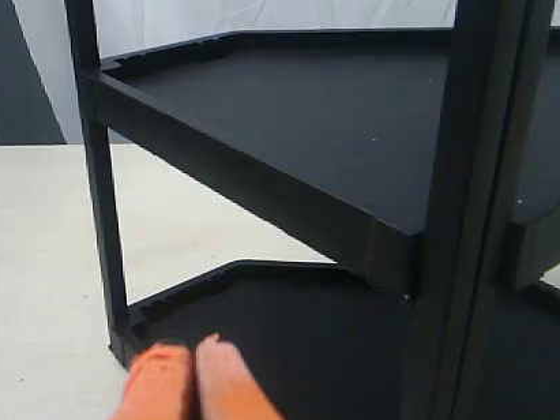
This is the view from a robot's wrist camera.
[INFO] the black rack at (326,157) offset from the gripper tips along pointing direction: 13.6 centimetres
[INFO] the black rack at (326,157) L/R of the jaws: right
